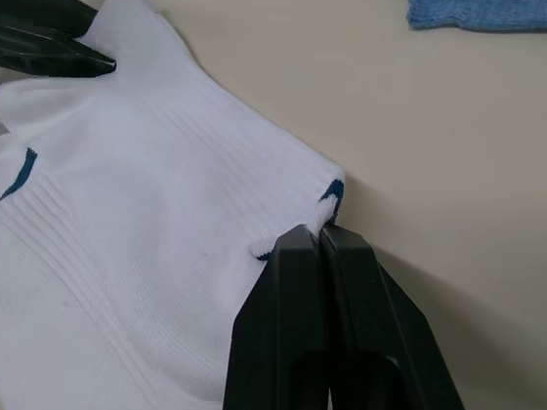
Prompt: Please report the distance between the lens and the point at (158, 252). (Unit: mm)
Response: approx. 125 millimetres

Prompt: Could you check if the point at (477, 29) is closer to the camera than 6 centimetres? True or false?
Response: false

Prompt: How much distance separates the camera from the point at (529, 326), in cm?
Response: approx. 9.1 centimetres

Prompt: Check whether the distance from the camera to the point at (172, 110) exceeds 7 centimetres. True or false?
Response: true

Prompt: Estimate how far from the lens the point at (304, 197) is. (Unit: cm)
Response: approx. 11.2 centimetres

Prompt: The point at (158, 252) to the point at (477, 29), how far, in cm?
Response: approx. 13.1 centimetres

